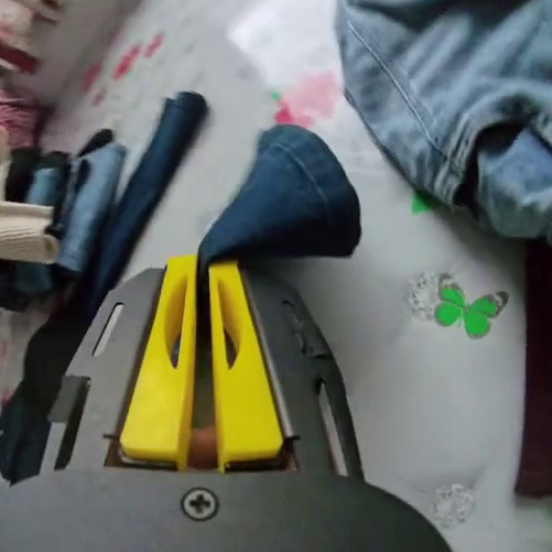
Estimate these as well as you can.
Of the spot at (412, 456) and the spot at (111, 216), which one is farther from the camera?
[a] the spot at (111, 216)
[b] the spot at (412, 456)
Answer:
a
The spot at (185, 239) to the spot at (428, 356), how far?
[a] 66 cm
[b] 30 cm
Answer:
b
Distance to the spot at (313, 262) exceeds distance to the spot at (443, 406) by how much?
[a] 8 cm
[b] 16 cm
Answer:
a
